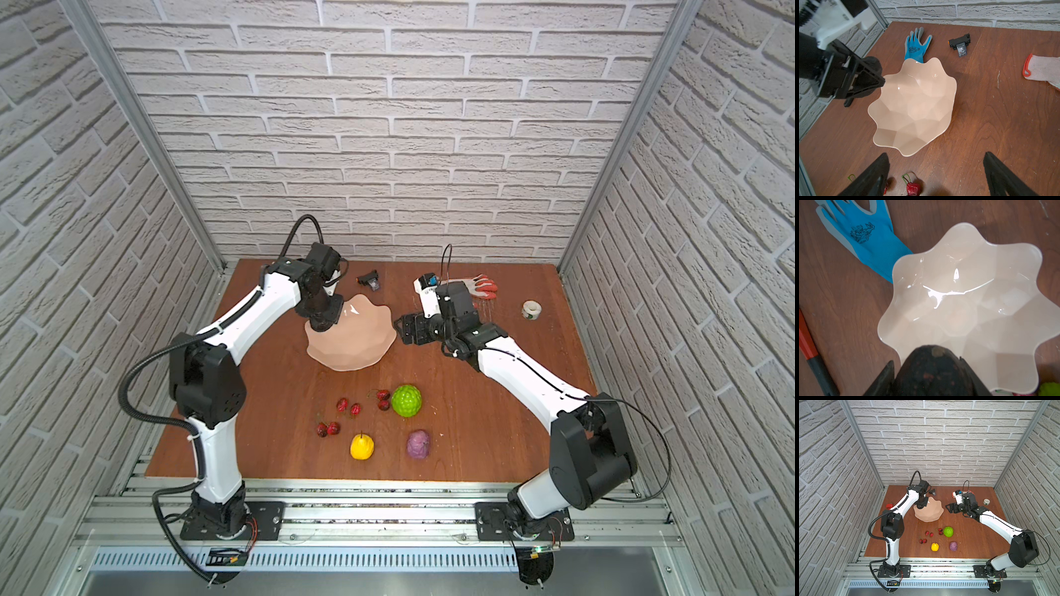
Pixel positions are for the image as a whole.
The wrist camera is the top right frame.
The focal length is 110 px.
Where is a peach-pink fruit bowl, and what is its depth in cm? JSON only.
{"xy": [915, 104], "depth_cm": 34.6}
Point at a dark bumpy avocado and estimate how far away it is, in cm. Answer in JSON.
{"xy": [874, 65], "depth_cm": 21.3}
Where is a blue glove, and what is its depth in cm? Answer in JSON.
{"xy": [916, 45], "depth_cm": 45.3}
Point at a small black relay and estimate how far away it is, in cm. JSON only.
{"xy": [960, 44], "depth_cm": 36.6}
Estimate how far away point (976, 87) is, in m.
0.31
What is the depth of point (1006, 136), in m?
0.24
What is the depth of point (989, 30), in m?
0.38
